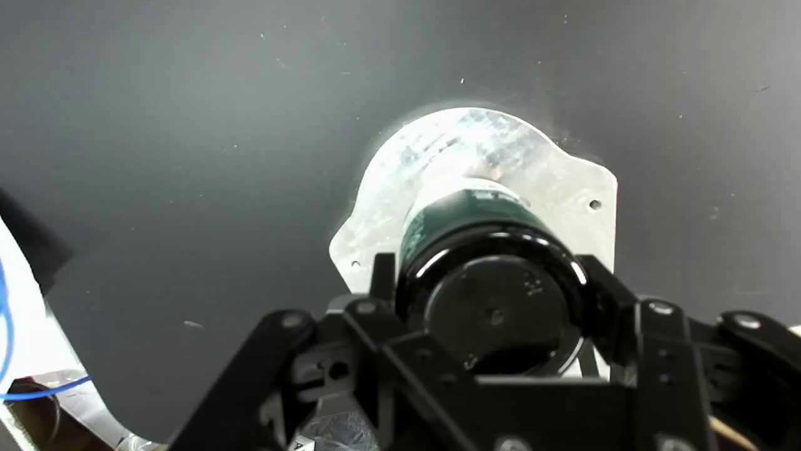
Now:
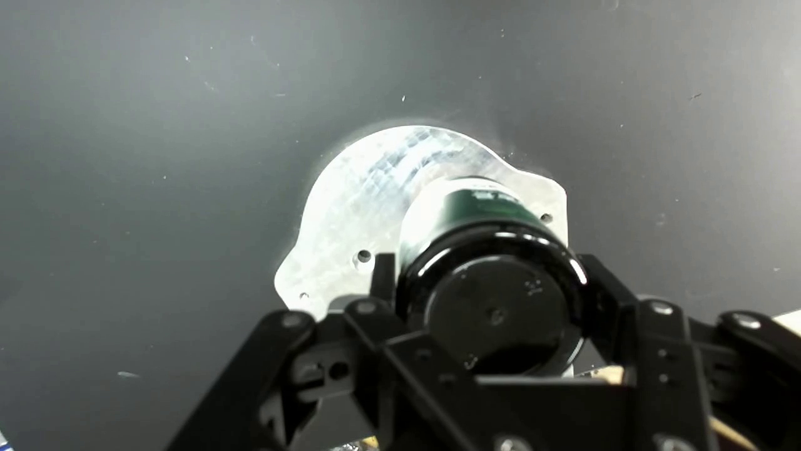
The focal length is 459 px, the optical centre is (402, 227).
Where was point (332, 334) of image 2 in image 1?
on the gripper
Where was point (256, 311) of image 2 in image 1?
[310, 275]
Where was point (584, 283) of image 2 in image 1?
on the gripper
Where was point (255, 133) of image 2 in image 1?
[320, 108]
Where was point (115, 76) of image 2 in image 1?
[197, 50]
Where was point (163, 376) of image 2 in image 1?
[223, 329]
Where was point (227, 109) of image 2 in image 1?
[295, 85]
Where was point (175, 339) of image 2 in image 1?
[236, 296]
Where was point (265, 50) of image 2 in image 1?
[334, 30]
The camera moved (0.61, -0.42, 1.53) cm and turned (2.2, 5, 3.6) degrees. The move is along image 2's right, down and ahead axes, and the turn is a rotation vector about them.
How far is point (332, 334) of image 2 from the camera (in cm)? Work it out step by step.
In image 1: it moves with the camera, so can't triangulate
Depth by eye ≈ 11.7 cm
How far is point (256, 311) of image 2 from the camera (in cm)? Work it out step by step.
In image 1: (310, 275)
Lens distortion: small
Corrected for the turn = (310, 275) rotated by (-2.2, -5, -3.6) degrees = (271, 301)
Parallax in x = 271 - 256 = 15 px
Pixels from centre = 271 - 402 = -131 px
Depth = (focal length * move right - pixels from centre * move ahead) / parallax = (459 * 0.61 - (-131) * 1.53) / 15 = (279.99 - (-200.43)) / 15 = 480.42 / 15 = 32.0 cm
